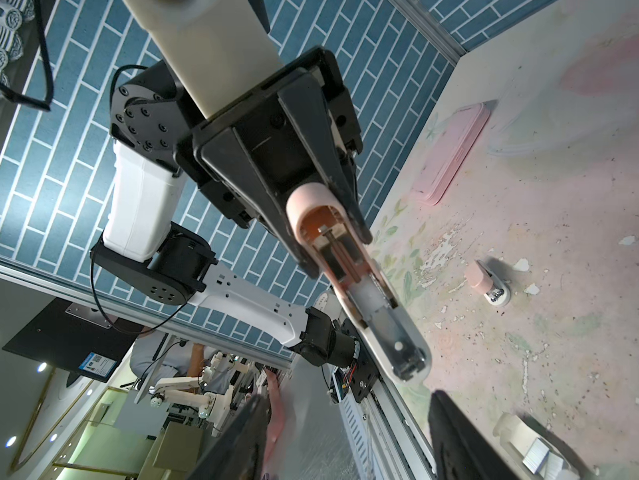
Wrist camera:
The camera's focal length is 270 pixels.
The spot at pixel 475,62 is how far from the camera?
0.650m
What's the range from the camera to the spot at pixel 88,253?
0.739m
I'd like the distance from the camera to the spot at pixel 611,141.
0.290m
